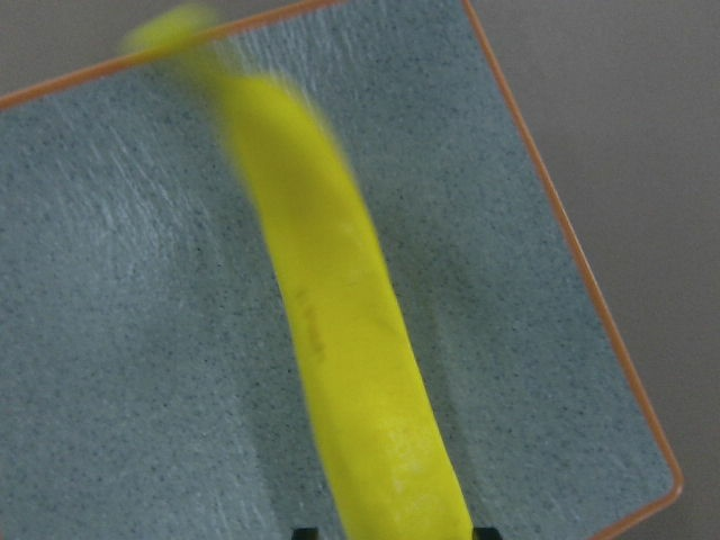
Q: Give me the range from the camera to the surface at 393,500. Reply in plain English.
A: In camera coordinates, the surface at 393,500 has a depth of 6.3 inches.
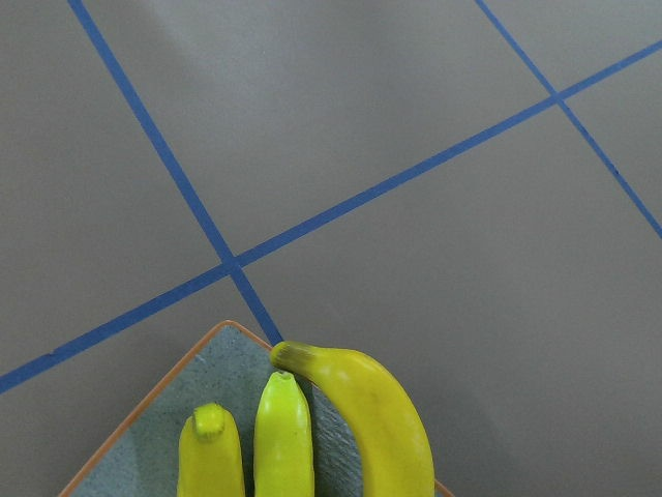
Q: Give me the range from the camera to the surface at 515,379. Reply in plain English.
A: In camera coordinates, the surface at 515,379 has a depth of 15.7 inches.
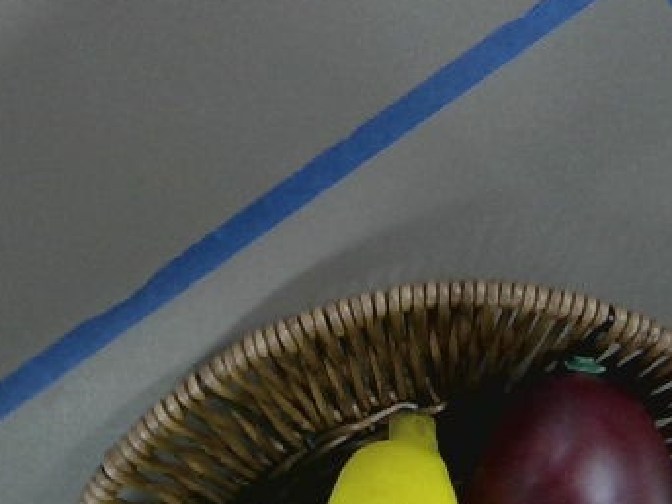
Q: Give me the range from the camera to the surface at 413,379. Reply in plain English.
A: In camera coordinates, the surface at 413,379 has a depth of 10.8 inches.
